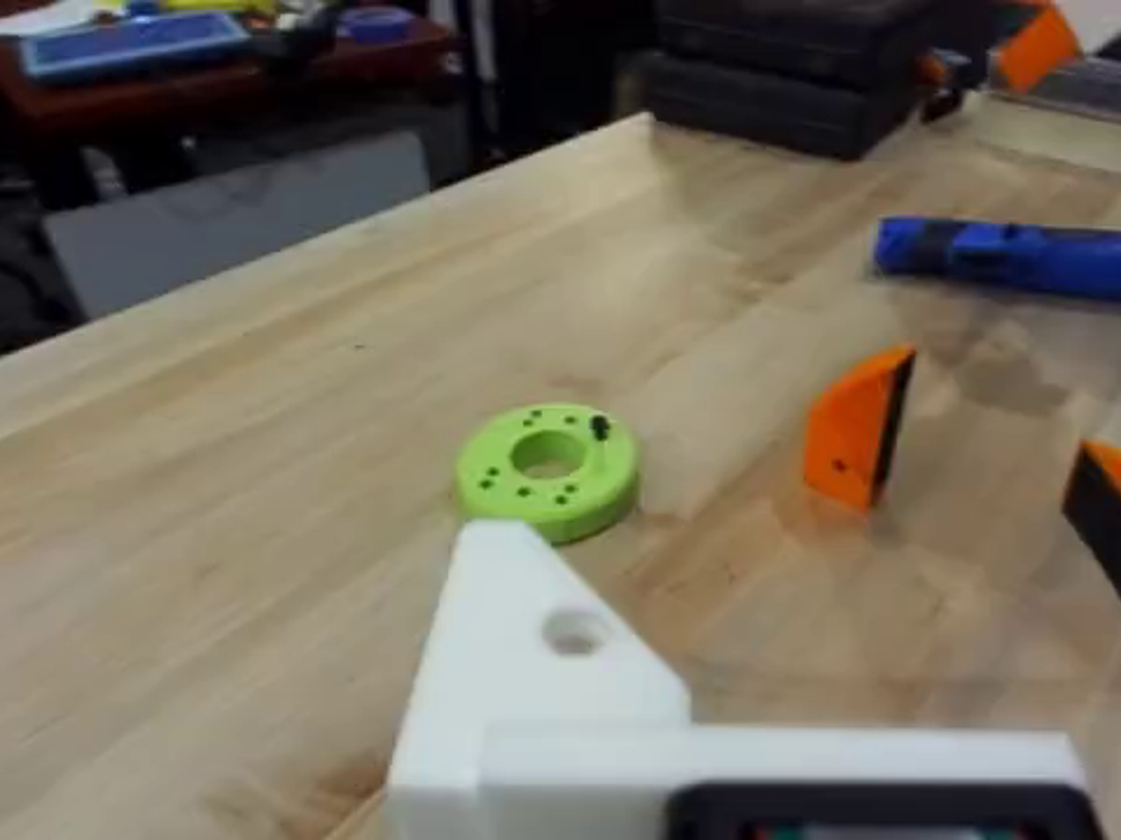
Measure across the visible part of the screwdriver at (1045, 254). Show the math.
Real span ≈ 4.1 cm
Opposite edges: (1043, 290), (1048, 230)
Span in the image = √((1048 - 1043)² + (290 - 230)²) = 60 px
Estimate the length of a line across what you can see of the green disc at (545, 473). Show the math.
Real span ≈ 8.7 cm
Opposite edges: (456, 473), (636, 473)
Span in the image = 636 - 456 = 180 px
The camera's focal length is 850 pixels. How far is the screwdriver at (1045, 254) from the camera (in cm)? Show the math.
Depth = focal length × real span / span in the image = 850 × 4.1 / 60 = 58.1 cm
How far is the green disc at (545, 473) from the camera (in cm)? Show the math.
Depth = focal length × real span / span in the image = 850 × 8.7 / 180 = 41.1 cm
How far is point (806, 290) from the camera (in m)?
0.60
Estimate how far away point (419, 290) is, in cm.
59.0
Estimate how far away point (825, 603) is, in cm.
37.6
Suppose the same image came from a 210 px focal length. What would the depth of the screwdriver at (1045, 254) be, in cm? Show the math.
Depth = focal length × real span / span in the image = 210 × 4.1 / 60 = 14.3 cm
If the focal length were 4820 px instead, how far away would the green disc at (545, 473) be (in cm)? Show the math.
Depth = focal length × real span / span in the image = 4820 × 8.7 / 180 = 233.0 cm
